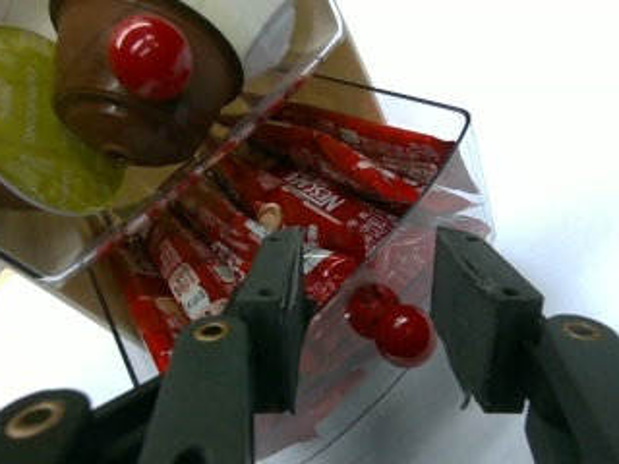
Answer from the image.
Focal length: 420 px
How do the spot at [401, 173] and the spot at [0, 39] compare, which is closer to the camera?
the spot at [0, 39]
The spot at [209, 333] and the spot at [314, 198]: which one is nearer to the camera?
the spot at [209, 333]
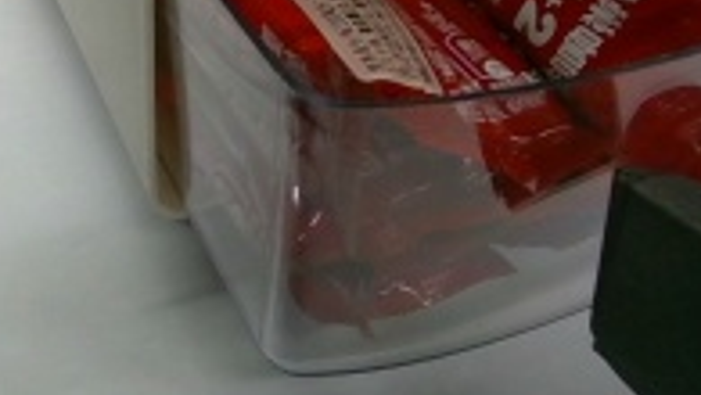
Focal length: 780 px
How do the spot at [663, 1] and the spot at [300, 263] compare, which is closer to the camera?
the spot at [300, 263]
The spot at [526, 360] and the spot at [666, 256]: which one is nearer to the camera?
the spot at [666, 256]
